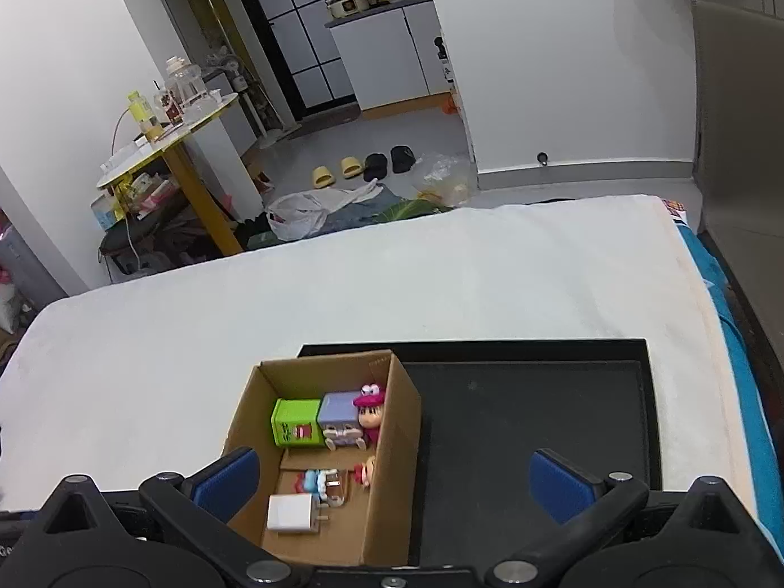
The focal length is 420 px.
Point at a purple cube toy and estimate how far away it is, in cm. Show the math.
Position in the image: (339, 416)
Endpoints: (337, 392), (343, 445)
Span in pixels = √((343 - 337)² + (445 - 392)²) = 53 px
Actual span ≈ 5.3 cm
Distance = focal length · actual span / span in pixels = 420 · 5.3 / 53 = 42.0 cm
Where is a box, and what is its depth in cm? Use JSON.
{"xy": [367, 530], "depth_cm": 27.1}
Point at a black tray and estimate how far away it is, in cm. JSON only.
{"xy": [495, 401], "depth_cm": 41.7}
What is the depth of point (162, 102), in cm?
105.2
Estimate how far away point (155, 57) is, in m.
1.175
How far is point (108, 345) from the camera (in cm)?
75.5
